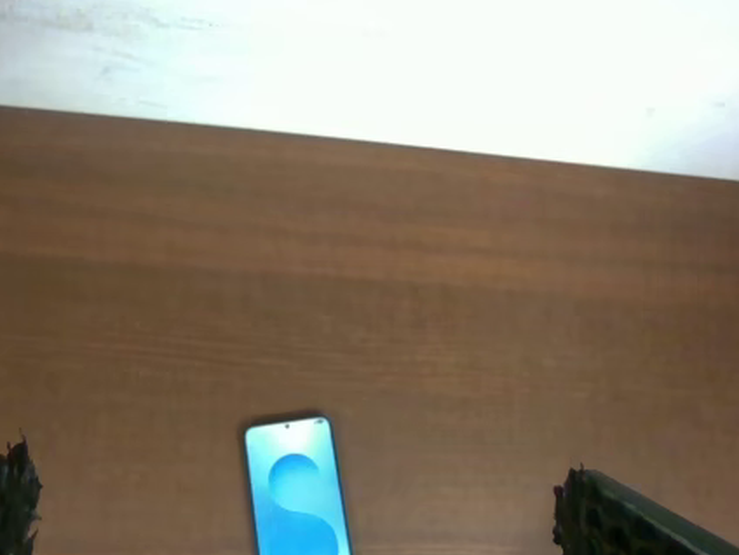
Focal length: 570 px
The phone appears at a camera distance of 45.1 cm.
